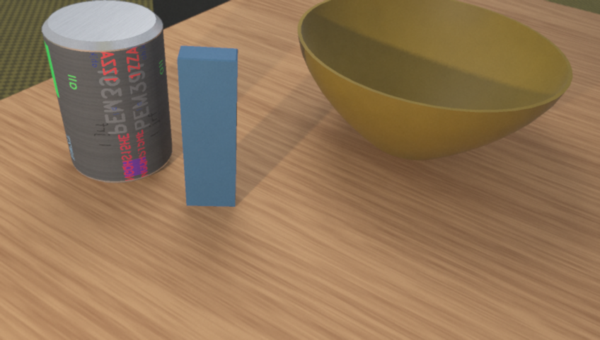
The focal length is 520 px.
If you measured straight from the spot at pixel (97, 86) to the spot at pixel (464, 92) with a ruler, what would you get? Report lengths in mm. Roughly 318 mm.
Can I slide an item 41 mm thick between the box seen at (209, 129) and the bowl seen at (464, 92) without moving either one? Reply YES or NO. YES.
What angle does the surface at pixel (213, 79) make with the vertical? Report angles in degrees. Roughly 0°.
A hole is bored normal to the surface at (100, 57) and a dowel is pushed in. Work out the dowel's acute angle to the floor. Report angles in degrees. Roughly 0°.
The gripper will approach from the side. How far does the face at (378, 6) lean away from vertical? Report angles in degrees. Roughly 20°.
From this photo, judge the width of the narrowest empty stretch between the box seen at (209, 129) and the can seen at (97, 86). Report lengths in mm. Roughly 30 mm.
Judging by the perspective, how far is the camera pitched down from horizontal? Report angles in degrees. Roughly 38°.
